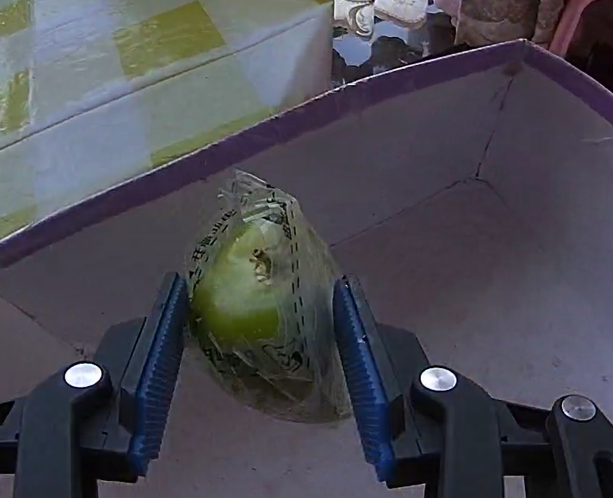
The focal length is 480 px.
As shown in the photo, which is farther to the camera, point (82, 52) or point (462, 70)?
point (82, 52)

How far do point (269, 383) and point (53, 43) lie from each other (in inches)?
10.06

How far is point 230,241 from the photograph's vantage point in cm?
11.0

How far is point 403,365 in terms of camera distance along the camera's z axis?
9.0 cm

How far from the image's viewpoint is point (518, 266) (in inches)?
10.95

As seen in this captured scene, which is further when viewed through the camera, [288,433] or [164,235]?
[288,433]

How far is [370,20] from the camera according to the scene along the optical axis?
3.377 ft

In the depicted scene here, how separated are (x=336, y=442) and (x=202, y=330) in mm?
157

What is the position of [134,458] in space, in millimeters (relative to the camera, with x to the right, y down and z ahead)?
(-26, 35, 68)

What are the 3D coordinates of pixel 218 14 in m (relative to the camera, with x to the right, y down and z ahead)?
(-0.048, -0.132, 0.242)

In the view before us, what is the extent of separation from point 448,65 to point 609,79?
1.237 m

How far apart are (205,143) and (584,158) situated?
0.198 meters

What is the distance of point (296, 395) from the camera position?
0.366 ft

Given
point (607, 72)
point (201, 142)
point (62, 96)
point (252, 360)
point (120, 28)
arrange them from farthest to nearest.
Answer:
point (607, 72), point (120, 28), point (62, 96), point (201, 142), point (252, 360)

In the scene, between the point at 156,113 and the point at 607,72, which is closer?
the point at 156,113

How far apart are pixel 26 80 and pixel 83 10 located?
71 millimetres

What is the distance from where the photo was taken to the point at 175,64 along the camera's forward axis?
0.733 feet

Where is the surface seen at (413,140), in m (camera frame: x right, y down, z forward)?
(0.058, -0.057, 0.246)

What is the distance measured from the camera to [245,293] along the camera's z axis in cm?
10.3

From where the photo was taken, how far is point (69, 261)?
0.623ft

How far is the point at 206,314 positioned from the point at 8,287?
13.0cm

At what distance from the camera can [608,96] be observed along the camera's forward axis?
193 mm

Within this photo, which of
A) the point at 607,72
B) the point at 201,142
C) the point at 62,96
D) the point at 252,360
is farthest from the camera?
the point at 607,72
